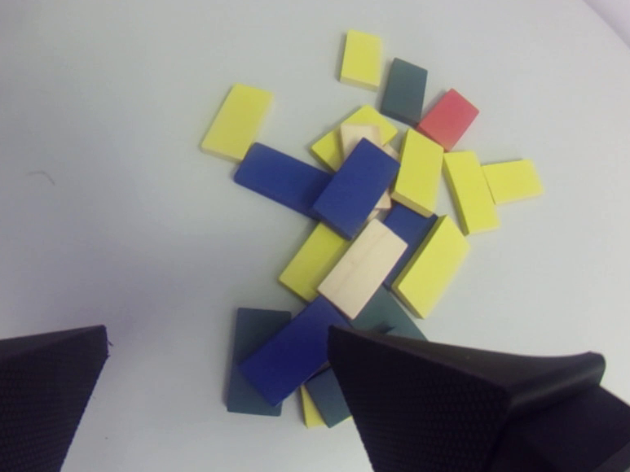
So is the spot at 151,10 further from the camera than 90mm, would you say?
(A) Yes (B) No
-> A
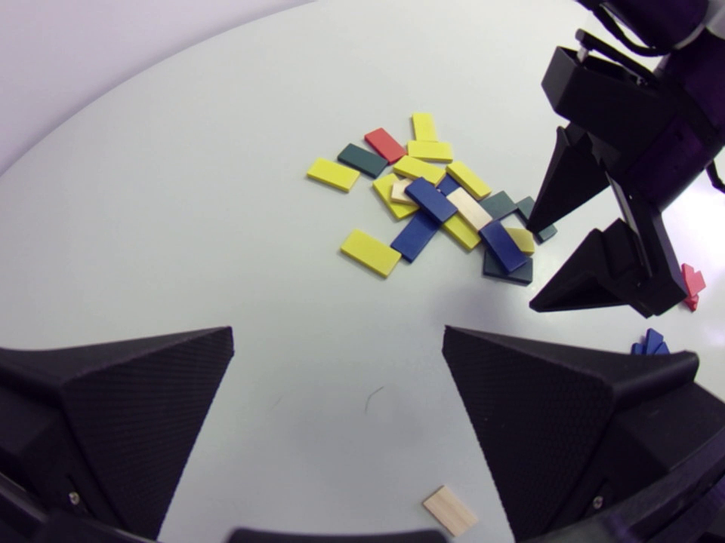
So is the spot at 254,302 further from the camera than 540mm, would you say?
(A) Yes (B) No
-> B
